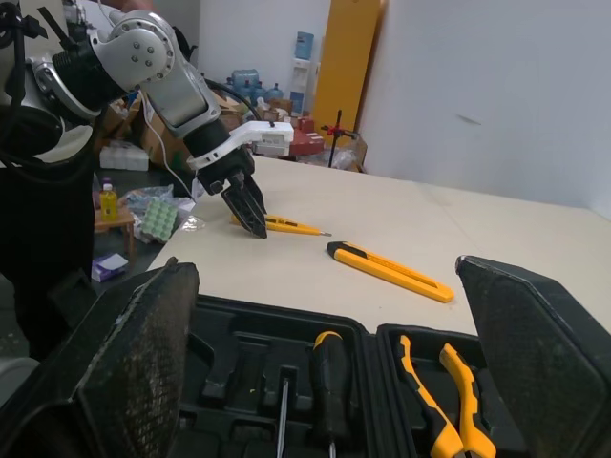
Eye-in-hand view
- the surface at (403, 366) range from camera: 0.246 m
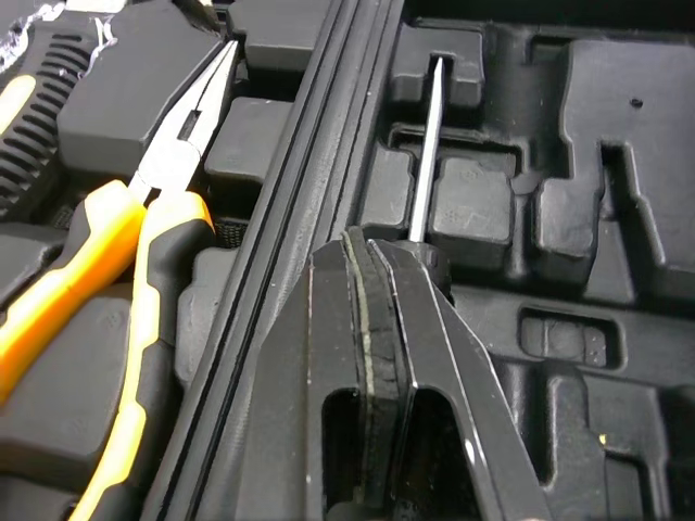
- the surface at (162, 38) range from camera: 0.173 m
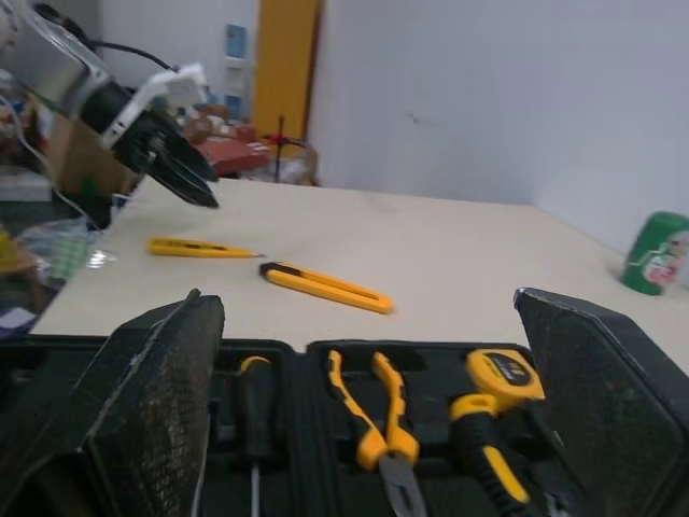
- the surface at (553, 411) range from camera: 0.084 m
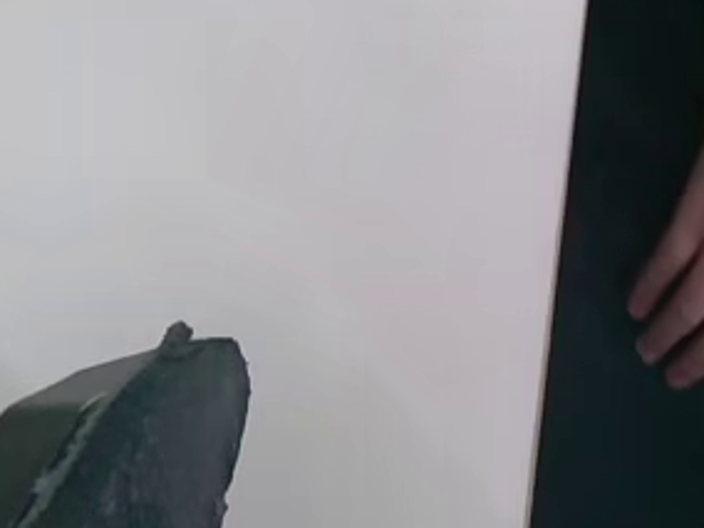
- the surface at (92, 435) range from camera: 0.072 m
